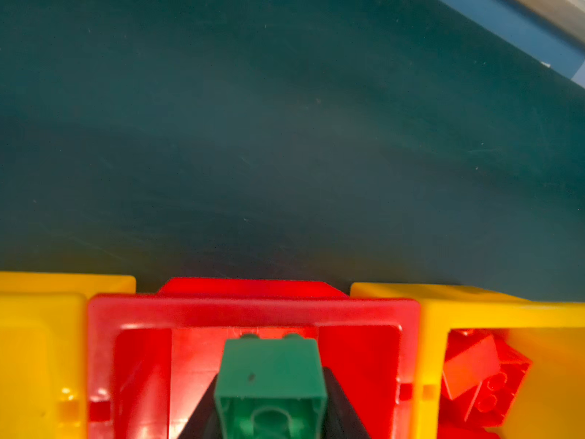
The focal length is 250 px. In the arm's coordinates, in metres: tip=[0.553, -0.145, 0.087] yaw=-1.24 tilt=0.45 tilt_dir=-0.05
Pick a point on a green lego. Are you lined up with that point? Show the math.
Green lego: pixel (270, 387)
Going straight down, the gripper lands at: (268, 373)
Gap right in the picture ≈ -0.004 m
Gap up in the picture ≈ 0.012 m, ignoring height (the point only appears below the landing spot because of the viewpoint)
Picture right, in the arm's axes = (cos(yaw), sin(yaw)) = (cos(-1.24), sin(-1.24)) = (0.325, -0.946)
Picture up, in the arm's axes = (-sin(yaw), cos(yaw)) = (0.946, 0.325)
Move = gap right * picture right + gap up * picture up = -0.004 * (0.325, -0.946) + 0.012 * (0.946, 0.325) = (0.010, 0.008) m
Target = tip + move = (0.553, -0.145) + (0.010, 0.008) = (0.563, -0.137) m
Length of the move = sqrt(0.010^2 + 0.008^2) = 0.013 m
Lined up (within 0.02 m)? 0.013 < 0.02, so yes
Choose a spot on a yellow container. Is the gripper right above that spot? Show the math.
Yellow container: pixel (552, 413)
Going straight down, the gripper lands at: (268, 373)
Gap right in the picture ≈ 0.157 m
Gap up in the picture ≈ -0.043 m
Picture right, in the arm's axes = (cos(yaw), sin(yaw)) = (cos(-1.24), sin(-1.24)) = (0.325, -0.946)
Picture up, in the arm's axes = (-sin(yaw), cos(yaw)) = (0.946, 0.325)
Move = gap right * picture right + gap up * picture up = 0.157 * (0.325, -0.946) + (-0.043) * (0.946, 0.325) = (0.010, -0.162) m
Target = tip + move = (0.553, -0.145) + (0.010, -0.162) = (0.563, -0.307) m
Length of the move = sqrt(0.010^2 + (-0.162)^2) = 0.162 m
Lined up (within 0.02 m)? 0.162 >= 0.02, so no
